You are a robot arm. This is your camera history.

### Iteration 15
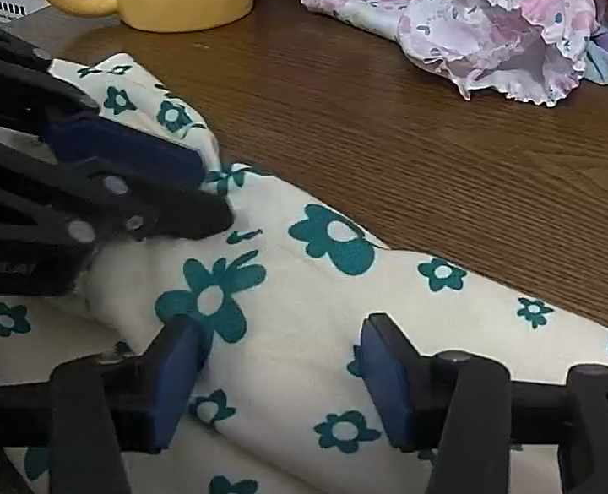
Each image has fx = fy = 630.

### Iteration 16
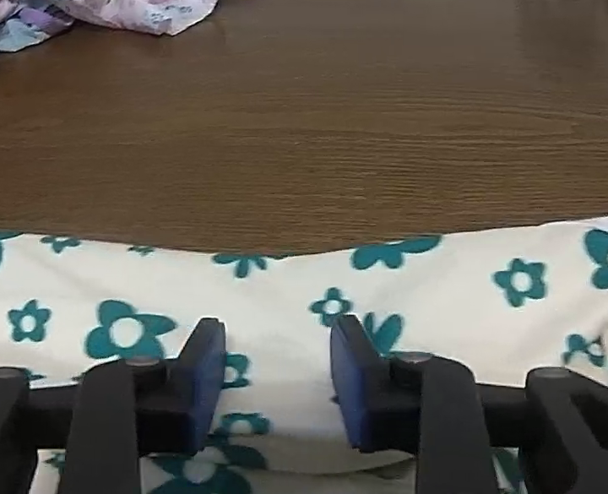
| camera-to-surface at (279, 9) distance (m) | 0.428 |

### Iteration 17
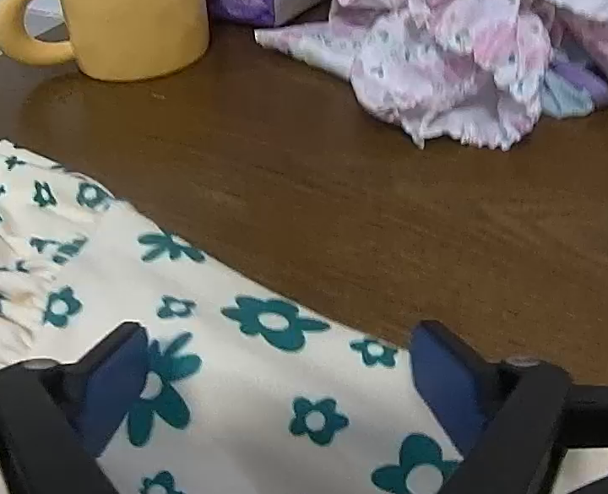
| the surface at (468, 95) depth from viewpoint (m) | 0.312 |
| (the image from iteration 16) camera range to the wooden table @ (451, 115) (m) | 0.303 |
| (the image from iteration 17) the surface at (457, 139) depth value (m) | 0.317 |
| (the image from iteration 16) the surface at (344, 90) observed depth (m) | 0.326 |
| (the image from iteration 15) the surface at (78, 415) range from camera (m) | 0.078 |
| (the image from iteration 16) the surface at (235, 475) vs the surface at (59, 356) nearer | surface at (235, 475) |
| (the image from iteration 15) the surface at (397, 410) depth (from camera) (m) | 0.100 |
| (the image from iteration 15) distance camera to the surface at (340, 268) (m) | 0.183 |
